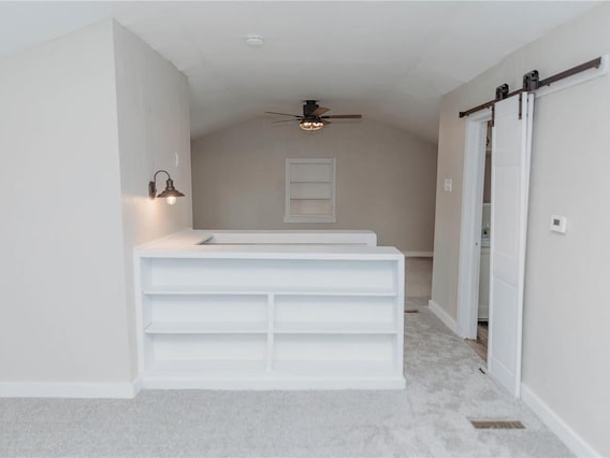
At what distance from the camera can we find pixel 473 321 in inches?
148

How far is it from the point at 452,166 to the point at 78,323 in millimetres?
3342

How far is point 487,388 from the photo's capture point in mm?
2836

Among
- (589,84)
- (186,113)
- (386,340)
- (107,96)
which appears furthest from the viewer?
(186,113)

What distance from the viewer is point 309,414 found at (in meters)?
2.51

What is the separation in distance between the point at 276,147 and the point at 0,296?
5.22 m

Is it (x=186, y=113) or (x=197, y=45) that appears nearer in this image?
(x=197, y=45)

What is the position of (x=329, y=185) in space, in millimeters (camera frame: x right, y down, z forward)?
(422, -758, 7474)

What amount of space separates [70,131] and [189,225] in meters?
1.66

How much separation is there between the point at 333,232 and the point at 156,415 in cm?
188

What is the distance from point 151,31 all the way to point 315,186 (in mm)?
4942

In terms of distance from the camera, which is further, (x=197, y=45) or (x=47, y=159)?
(x=197, y=45)

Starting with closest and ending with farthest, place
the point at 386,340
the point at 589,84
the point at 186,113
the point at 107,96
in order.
the point at 589,84 → the point at 107,96 → the point at 386,340 → the point at 186,113

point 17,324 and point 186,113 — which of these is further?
point 186,113

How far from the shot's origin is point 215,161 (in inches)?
290

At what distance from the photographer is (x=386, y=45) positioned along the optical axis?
315 centimetres

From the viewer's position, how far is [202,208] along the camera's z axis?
746 centimetres

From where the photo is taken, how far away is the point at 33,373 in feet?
8.81

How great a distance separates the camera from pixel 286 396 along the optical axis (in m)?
2.73

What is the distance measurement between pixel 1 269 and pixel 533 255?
3.21 meters

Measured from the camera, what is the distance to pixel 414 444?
2.23 meters

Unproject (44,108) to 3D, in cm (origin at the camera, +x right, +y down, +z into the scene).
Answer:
(-151, -70, 250)

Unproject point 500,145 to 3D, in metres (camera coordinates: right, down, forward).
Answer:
(1.29, -0.55, 2.82)
